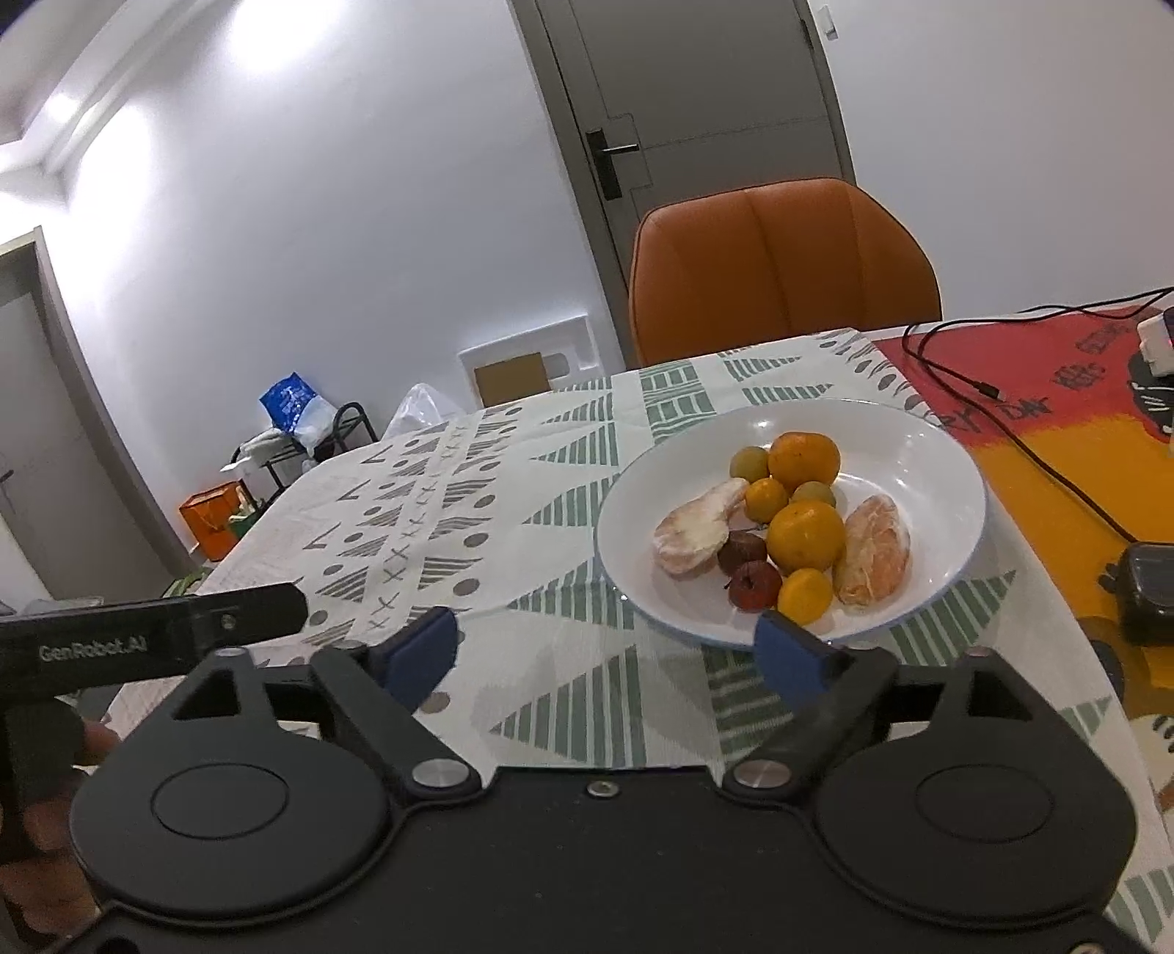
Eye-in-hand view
Q: Could a parallel gripper set to 4.7 cm close around the red fruit at (756, 584)? Reply YES or NO.
A: YES
Q: How far is the red fruit at (756, 584) to the white plate at (899, 455), in cm? Number only.
A: 12.8
